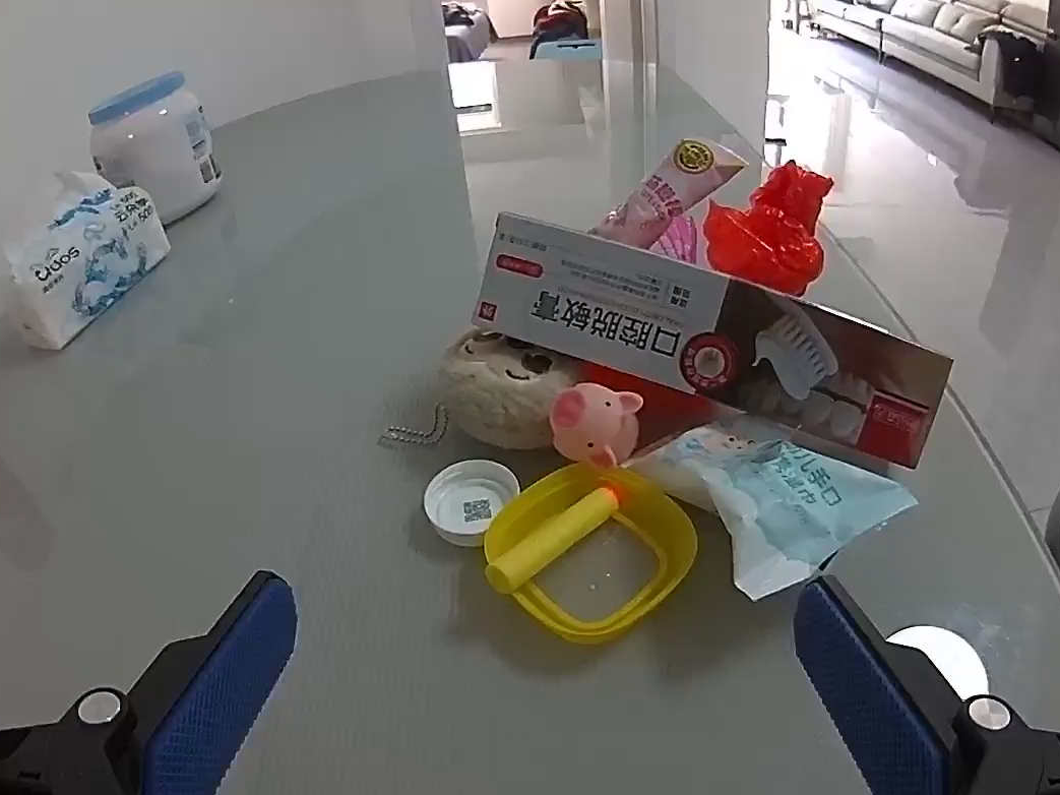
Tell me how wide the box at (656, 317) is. about 5.1 cm
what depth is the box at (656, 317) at about 25.9 cm
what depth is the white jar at about 52.2 cm
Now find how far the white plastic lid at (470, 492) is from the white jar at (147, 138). about 56.5 cm
